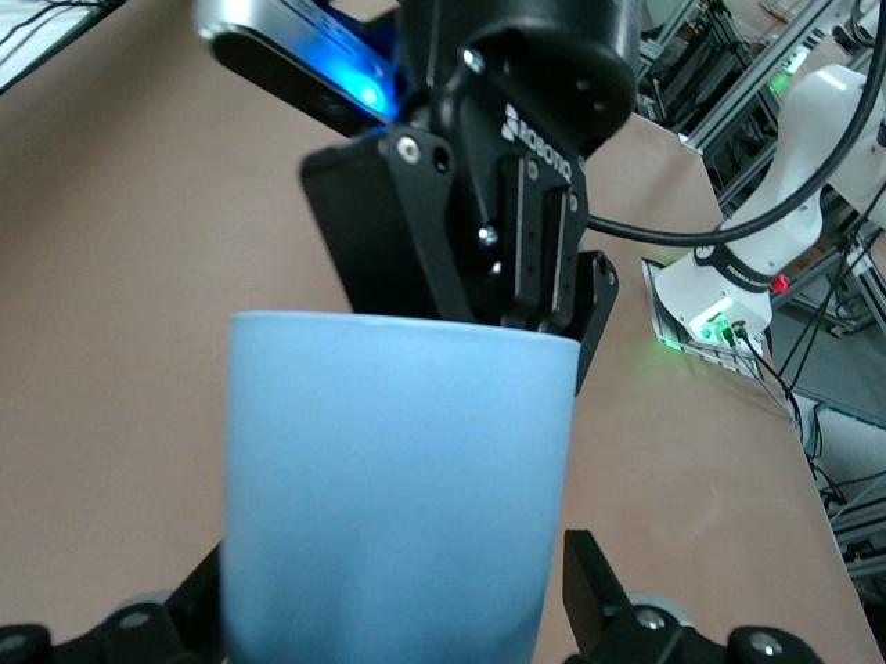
The up/down move of the end effector in its own frame that lines it up with the light-blue cup is 5 centimeters up.
